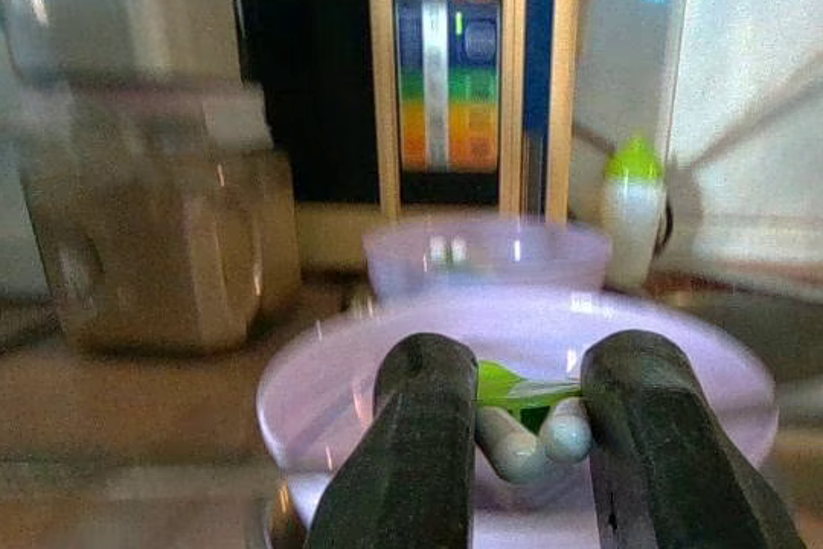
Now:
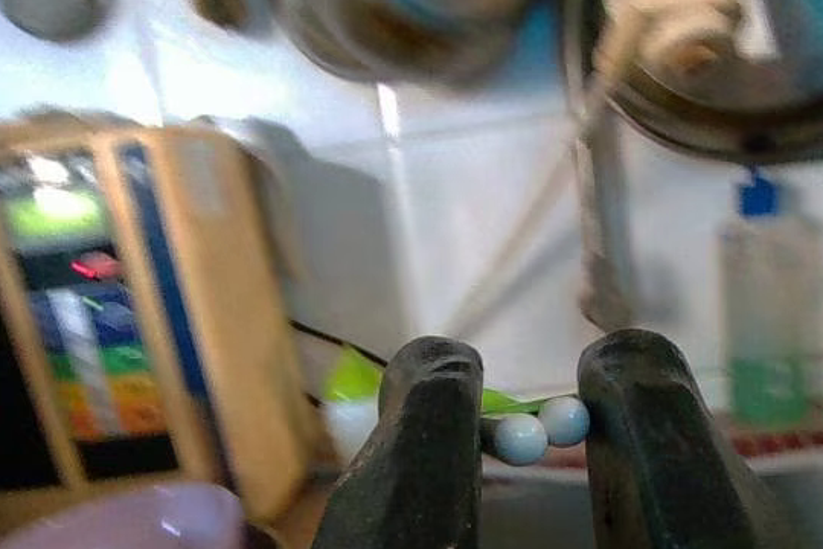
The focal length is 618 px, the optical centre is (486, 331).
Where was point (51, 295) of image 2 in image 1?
[425, 4]
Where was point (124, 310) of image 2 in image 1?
[488, 35]
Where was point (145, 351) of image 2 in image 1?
[495, 83]
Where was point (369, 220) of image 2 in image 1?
[650, 19]
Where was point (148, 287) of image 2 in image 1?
[518, 16]
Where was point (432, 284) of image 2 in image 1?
[695, 97]
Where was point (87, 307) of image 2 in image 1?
[454, 25]
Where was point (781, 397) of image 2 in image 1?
out of view
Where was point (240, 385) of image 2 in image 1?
[564, 137]
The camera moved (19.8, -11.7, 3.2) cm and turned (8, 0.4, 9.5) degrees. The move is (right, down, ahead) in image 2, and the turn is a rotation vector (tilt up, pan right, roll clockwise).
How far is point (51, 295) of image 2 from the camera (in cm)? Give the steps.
In image 1: (425, 4)
Lens distortion: small
Corrected for the turn = (425, 4) rotated by (-8, -0.4, -9.5) degrees = (381, 121)
Parallax in x = 381 - 51 = 330 px
Pixels from centre = 381 - 486 = -105 px
Depth = (focal length * move right - pixels from centre * move ahead) / parallax = (618 * 19.8 - (-105) * 3.2) / 330 = (12236.4 - (-336)) / 330 = 12572.4 / 330 = 38.1 cm
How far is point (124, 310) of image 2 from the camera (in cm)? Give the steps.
In image 1: (488, 35)
Lens distortion: small
Corrected for the turn = (488, 35) rotated by (-8, -0.4, -9.5) degrees = (444, 138)
Parallax in x = 444 - 124 = 320 px
Pixels from centre = 444 - 486 = -42 px
Depth = (focal length * move right - pixels from centre * move ahead) / parallax = (618 * 19.8 - (-42) * 3.2) / 320 = (12236.4 - (-134.4)) / 320 = 12370.8 / 320 = 38.7 cm
